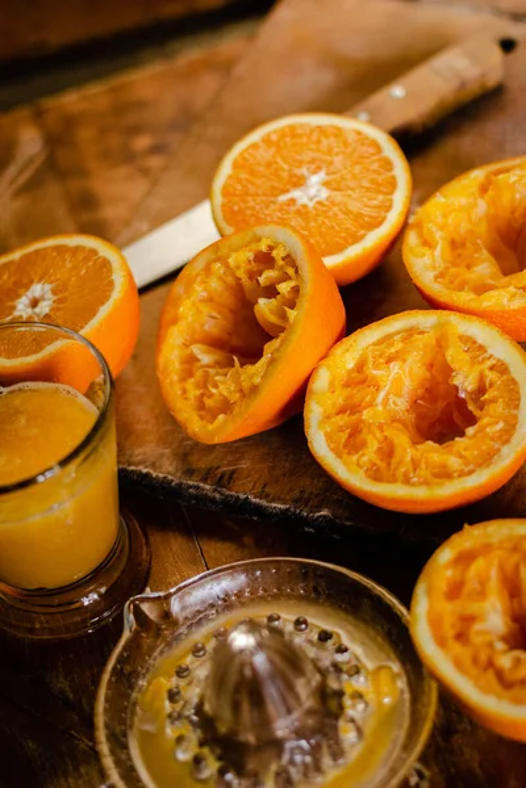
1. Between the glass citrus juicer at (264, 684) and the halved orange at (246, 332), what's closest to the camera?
glass citrus juicer
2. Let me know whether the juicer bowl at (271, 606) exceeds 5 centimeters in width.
Yes
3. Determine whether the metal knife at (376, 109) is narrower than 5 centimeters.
Yes
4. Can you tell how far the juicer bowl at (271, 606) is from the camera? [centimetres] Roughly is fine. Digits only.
53
